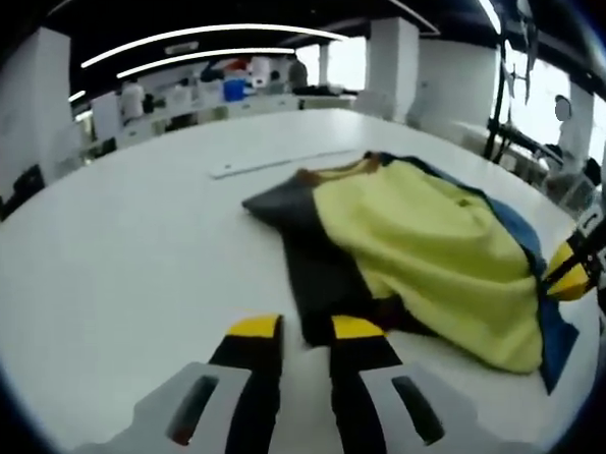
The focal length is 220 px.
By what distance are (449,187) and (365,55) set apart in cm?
538.1

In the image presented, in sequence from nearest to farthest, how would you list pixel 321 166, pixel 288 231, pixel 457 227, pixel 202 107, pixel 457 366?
pixel 457 366 < pixel 457 227 < pixel 288 231 < pixel 321 166 < pixel 202 107

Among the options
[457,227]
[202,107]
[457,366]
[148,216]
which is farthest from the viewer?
[202,107]

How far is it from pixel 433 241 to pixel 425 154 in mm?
402

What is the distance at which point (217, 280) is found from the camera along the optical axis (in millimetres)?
146

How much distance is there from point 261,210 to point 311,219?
0.056m

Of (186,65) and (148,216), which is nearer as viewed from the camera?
(148,216)

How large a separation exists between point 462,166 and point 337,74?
5.582m

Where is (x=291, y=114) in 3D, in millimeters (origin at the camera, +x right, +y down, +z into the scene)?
(-45, -454, 792)

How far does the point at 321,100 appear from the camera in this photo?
239.2cm

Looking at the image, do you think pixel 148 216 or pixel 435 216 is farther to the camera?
pixel 148 216

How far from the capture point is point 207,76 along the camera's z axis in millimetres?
4150

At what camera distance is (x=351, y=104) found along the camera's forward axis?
7.599ft

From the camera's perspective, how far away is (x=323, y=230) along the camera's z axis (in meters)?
0.153

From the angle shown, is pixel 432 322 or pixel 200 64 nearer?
pixel 432 322

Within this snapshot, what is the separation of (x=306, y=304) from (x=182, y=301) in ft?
0.282

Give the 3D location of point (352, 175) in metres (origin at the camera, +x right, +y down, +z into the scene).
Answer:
(0.064, -0.066, 0.267)

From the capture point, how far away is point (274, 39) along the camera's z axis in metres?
4.182

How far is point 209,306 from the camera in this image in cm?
12.7

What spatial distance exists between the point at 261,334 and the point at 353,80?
556.5cm

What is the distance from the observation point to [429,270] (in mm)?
112

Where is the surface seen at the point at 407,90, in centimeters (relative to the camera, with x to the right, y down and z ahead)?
(197.3, -255.9, 311.2)

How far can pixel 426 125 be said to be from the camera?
11.952 ft
